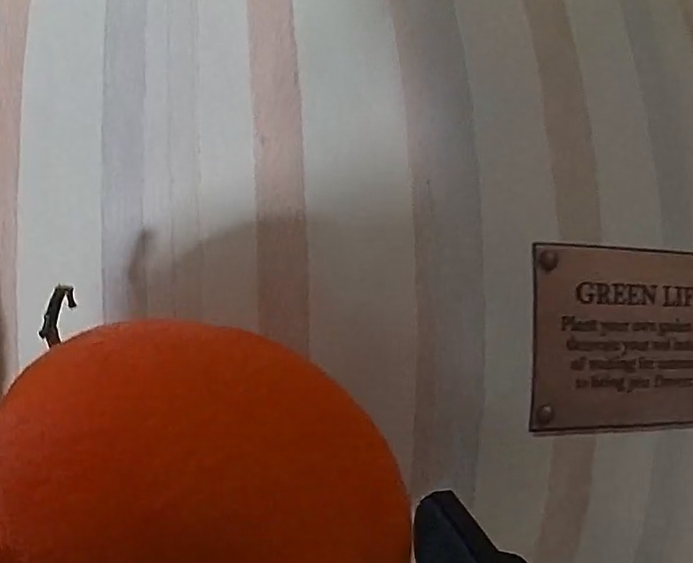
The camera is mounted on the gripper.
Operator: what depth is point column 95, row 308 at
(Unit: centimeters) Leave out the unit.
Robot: 13.3
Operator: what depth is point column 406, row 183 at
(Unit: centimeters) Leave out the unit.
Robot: 13.7
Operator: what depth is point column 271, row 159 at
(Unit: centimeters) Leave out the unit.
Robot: 13.6
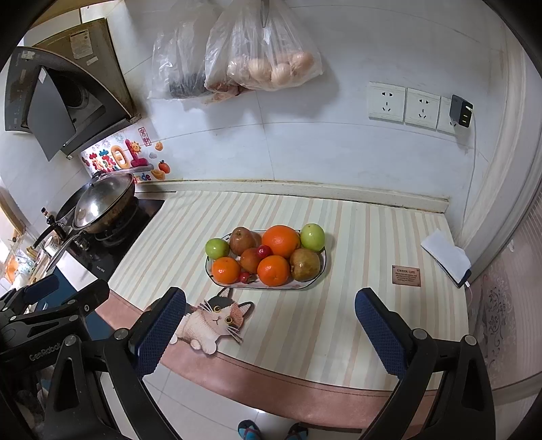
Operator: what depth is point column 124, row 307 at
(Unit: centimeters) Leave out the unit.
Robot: 45.0
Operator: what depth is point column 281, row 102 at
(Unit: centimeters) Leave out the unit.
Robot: 43.6
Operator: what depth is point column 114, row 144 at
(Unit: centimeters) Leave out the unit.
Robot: 69.3
